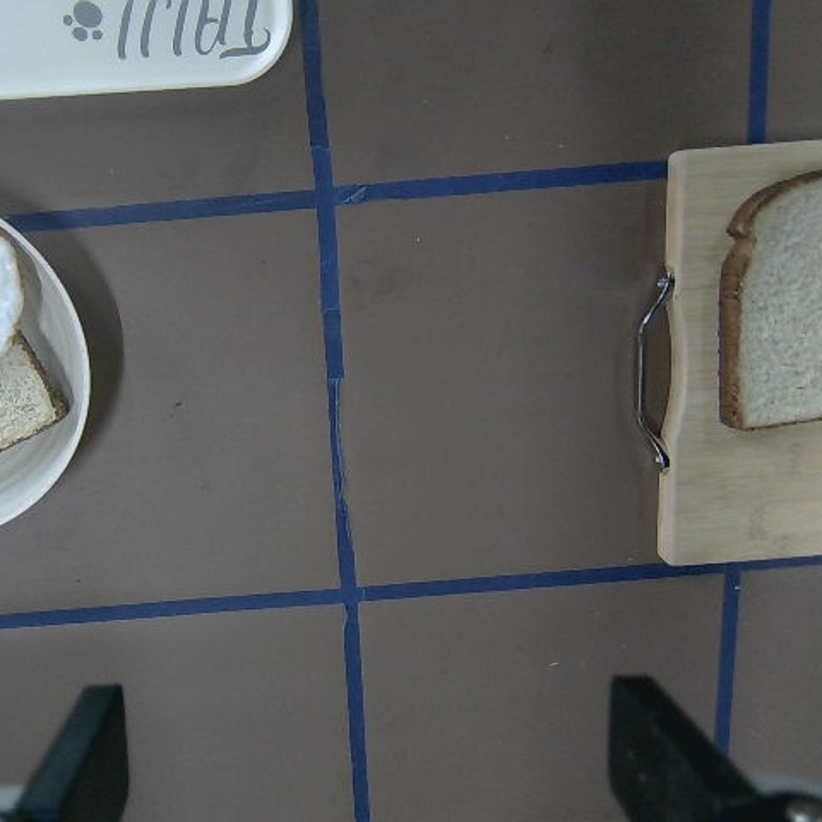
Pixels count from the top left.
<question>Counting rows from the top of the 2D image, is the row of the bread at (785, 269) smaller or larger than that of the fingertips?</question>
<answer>smaller</answer>
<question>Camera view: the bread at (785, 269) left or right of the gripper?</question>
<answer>right</answer>
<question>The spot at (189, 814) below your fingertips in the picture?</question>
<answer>yes</answer>
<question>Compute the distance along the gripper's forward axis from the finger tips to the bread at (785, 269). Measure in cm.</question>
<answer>27.6 centimeters</answer>
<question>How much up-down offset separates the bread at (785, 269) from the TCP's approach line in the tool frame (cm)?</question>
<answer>10.3 centimeters up</answer>
